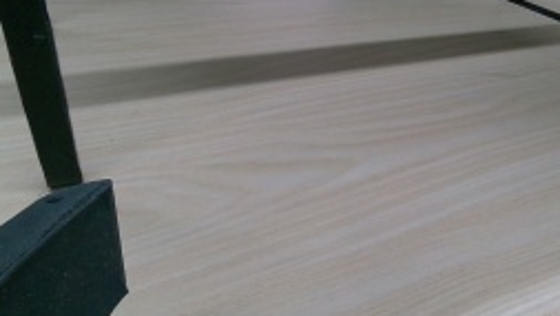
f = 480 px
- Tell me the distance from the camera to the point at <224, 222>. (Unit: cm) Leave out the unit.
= 19.5
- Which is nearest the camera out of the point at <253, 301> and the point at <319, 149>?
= point at <253, 301>
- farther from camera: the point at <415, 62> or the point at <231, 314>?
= point at <415, 62>
